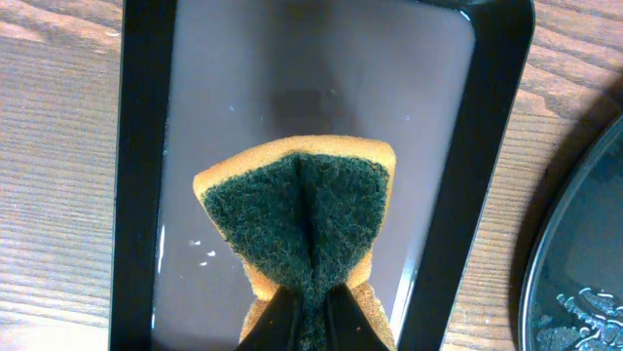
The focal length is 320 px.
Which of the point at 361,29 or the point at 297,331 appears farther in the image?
the point at 361,29

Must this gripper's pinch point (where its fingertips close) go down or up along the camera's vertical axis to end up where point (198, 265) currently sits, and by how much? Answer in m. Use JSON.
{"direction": "down", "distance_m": 0.025}

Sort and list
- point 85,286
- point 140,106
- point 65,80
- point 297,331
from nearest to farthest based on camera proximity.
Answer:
point 297,331
point 140,106
point 65,80
point 85,286

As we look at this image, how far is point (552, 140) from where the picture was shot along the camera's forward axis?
0.678 ft

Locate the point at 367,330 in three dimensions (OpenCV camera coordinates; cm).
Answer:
(1.0, 3.0, 6.1)

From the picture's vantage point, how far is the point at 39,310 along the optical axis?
20.8 cm

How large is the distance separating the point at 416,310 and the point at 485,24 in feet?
0.60

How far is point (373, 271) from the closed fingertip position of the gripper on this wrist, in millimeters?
130

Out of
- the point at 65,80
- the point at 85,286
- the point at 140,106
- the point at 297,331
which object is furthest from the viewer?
the point at 85,286

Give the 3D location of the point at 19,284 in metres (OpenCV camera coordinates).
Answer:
(-0.191, 0.070, 0.204)

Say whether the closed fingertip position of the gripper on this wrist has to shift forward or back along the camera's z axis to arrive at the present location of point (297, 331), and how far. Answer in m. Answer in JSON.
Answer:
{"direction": "back", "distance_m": 0.021}

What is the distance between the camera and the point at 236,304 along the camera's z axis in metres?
0.21

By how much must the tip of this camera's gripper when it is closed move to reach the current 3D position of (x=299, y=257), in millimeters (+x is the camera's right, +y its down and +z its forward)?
(-3, -12, -12)

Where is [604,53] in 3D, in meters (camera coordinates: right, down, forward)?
(0.182, -0.077, 0.196)

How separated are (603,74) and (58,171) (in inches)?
13.57

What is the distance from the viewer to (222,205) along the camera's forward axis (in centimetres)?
8.1

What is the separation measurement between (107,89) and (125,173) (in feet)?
0.20

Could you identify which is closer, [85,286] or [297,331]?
[297,331]

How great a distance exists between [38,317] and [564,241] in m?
0.36

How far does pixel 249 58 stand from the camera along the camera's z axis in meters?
0.18

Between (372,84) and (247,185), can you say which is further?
(372,84)

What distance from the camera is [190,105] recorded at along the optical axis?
184 millimetres

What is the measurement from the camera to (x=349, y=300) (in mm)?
73

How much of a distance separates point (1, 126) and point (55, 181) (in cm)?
4.2

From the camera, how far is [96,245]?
201 millimetres

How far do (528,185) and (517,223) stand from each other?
0.03 m

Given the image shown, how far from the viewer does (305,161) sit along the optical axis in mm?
83
